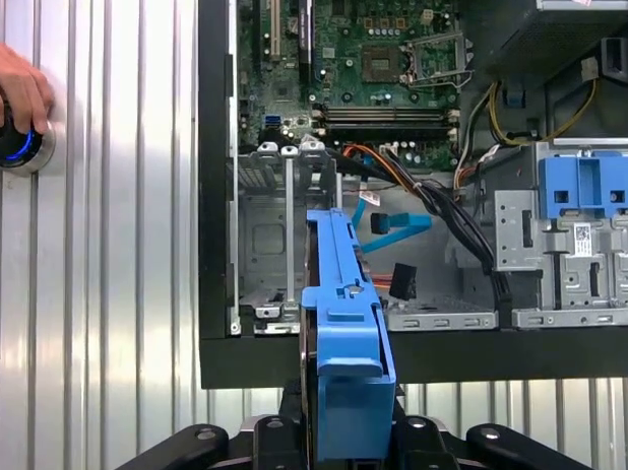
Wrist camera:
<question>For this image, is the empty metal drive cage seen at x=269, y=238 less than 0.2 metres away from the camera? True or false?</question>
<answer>False.</answer>
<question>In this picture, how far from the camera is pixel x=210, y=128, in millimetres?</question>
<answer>~285 millimetres.</answer>
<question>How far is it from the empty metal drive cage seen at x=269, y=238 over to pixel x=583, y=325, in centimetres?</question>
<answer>~30 centimetres.</answer>
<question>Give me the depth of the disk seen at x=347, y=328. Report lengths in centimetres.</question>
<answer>~11 centimetres.</answer>
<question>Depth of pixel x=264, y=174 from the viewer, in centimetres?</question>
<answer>~37 centimetres.</answer>
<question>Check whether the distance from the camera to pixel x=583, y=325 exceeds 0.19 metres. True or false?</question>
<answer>True.</answer>
